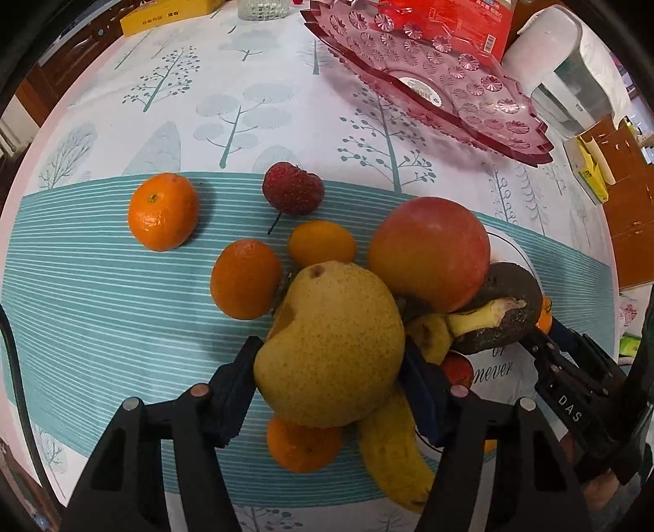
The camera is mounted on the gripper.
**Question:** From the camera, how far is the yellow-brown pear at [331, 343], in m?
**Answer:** approximately 0.081 metres

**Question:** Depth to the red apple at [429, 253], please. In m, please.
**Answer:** approximately 0.104 metres

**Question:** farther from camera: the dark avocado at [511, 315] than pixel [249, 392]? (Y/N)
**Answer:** Y

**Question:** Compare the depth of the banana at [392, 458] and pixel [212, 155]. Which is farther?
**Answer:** pixel [212, 155]

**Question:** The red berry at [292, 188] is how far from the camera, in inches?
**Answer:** approximately 5.0 inches

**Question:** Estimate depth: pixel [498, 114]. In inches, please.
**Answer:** approximately 7.7 inches

